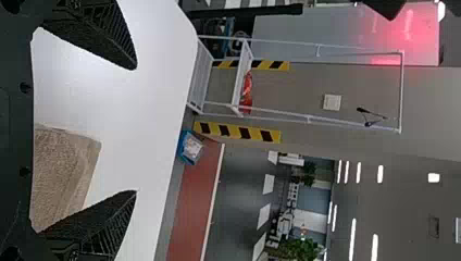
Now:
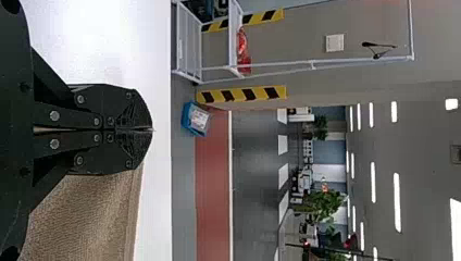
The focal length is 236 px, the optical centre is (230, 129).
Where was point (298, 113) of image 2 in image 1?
[289, 156]
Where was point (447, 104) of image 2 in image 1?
[429, 178]
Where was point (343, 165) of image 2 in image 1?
[325, 215]
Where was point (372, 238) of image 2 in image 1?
out of view
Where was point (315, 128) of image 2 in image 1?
[303, 173]
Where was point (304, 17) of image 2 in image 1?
[308, 74]
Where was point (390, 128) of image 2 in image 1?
[376, 189]
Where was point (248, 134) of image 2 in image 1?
[237, 169]
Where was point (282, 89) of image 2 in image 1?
[276, 134]
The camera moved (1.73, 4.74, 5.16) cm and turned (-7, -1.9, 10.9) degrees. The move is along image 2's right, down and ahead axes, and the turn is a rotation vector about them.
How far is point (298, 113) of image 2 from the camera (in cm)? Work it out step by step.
Match in image 1: (289, 156)
Lens distortion: small
Without the rotation = (289, 156) rotated by (7, 1.9, -10.9) degrees = (298, 115)
Parallax in y = 115 - 113 = 2 px, too small to triangulate
Depth ≈ 870.8 cm
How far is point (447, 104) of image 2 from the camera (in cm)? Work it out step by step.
Match in image 1: (429, 178)
Lens distortion: small
Without the rotation = (429, 178) rotated by (7, 1.9, -10.9) degrees = (444, 110)
Parallax in y = 110 - 104 = 6 px, too small to triangulate
Depth ≈ 307.0 cm
